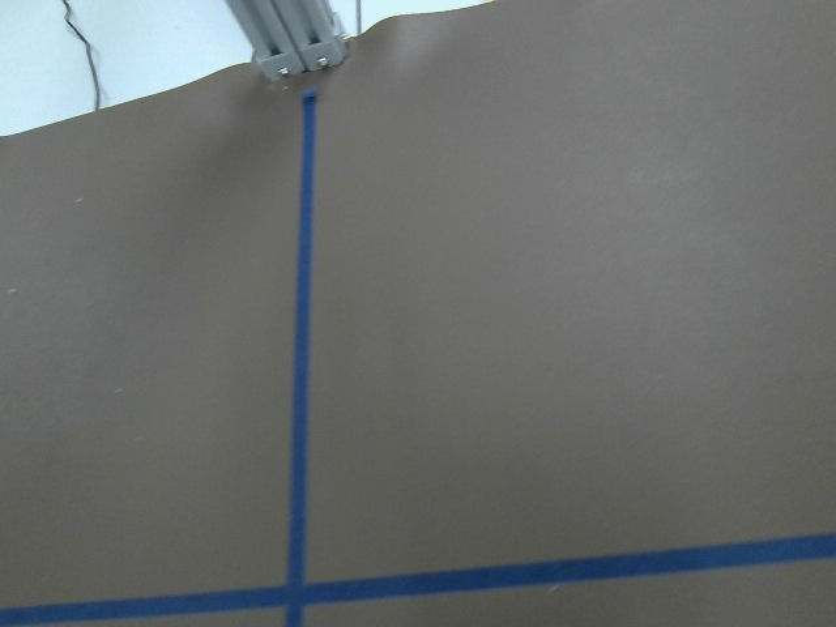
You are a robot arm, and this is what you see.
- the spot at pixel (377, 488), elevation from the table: 0.0 centimetres
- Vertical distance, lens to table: 33.4 centimetres
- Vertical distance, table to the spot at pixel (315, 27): 3.1 centimetres
